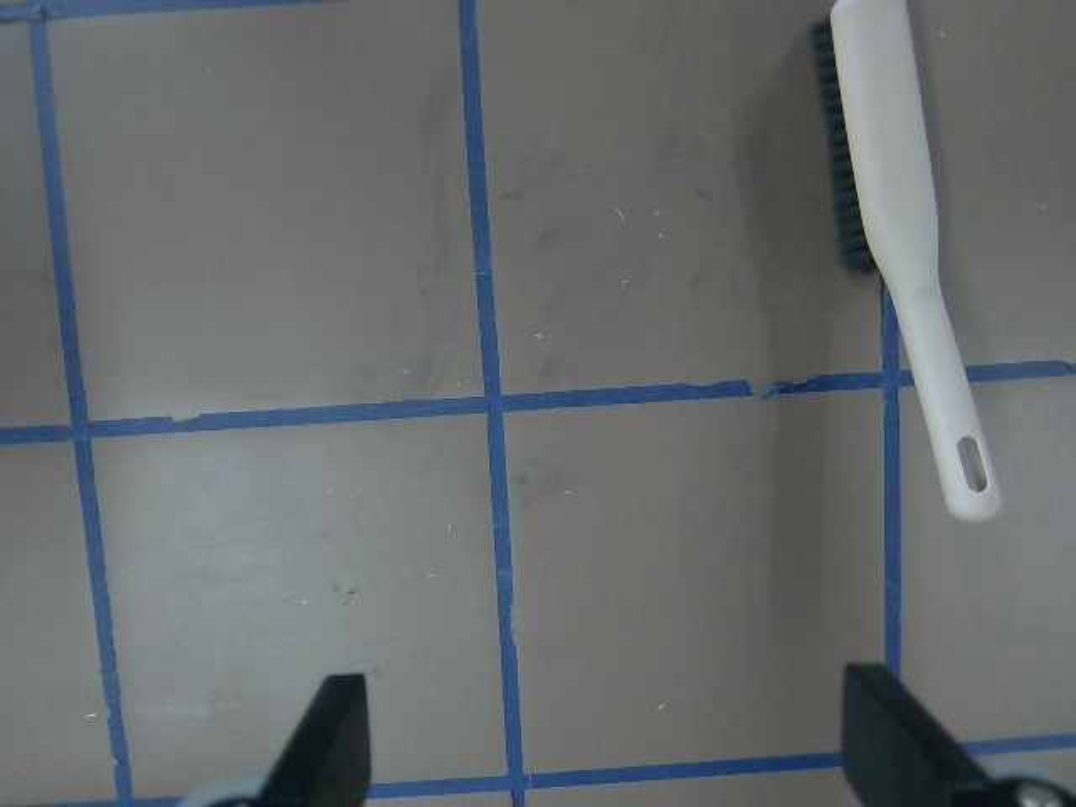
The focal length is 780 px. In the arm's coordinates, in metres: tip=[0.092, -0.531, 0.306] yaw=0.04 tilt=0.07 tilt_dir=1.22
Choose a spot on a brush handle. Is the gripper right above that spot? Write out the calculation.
Brush handle: pixel (962, 454)
Going straight down, the gripper lands at: (553, 482)
Offset right in the picture ≈ 0.203 m
Offset up in the picture ≈ 0.019 m
Picture right, in the arm's axes = (cos(yaw), sin(yaw)) = (cos(0.04), sin(0.04)) = (0.999, 0.040)
Picture up, in the arm's axes = (-sin(yaw), cos(yaw)) = (-0.040, 0.999)
Move = offset right × picture right + offset up × picture up = 0.203 × (0.999, 0.040) + 0.019 × (-0.040, 0.999) = (0.202, 0.027) m
Target = tip + move = (0.092, -0.531) + (0.202, 0.027) = (0.294, -0.504) m
Length of the move = √(0.202² + 0.027²) = 0.204 m
Lined up (within 0.02 m)? 0.204 ≥ 0.02, so no
